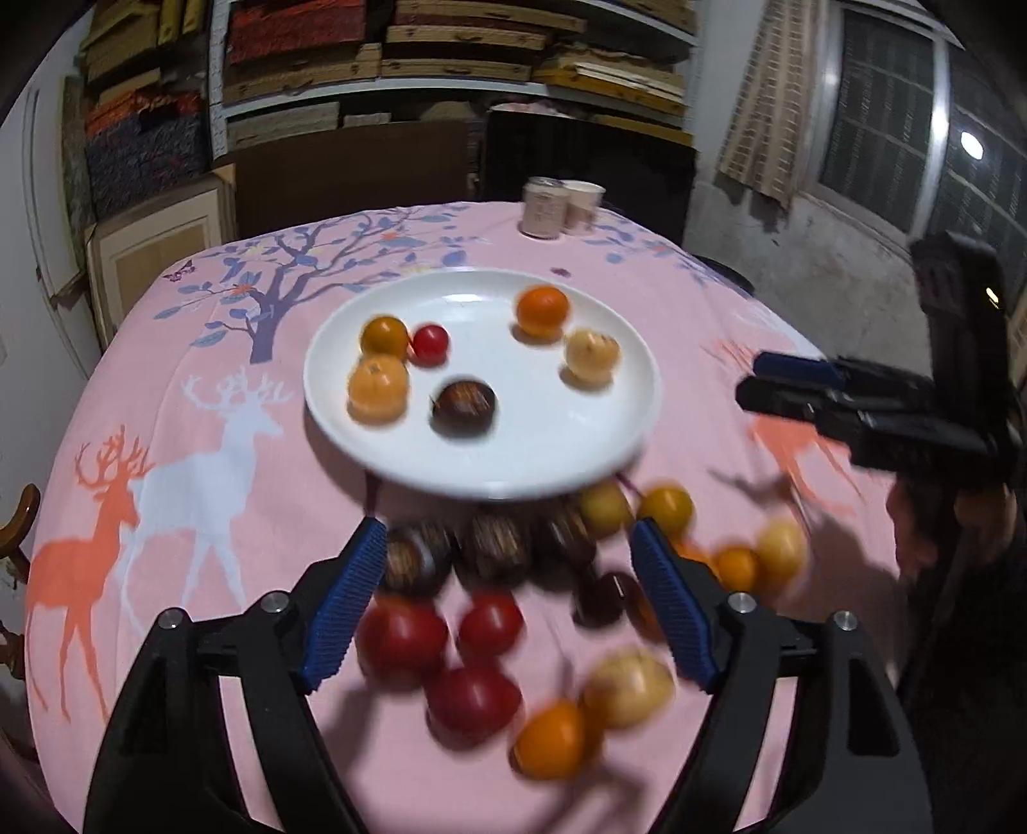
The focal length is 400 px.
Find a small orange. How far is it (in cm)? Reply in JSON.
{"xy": [543, 308], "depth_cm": 31.4}
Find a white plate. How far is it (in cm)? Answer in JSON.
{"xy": [554, 438], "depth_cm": 26.0}
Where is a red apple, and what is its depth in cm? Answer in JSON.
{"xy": [493, 623], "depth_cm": 15.6}
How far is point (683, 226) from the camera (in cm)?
161.0
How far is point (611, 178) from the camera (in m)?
1.327
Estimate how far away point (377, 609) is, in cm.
14.3
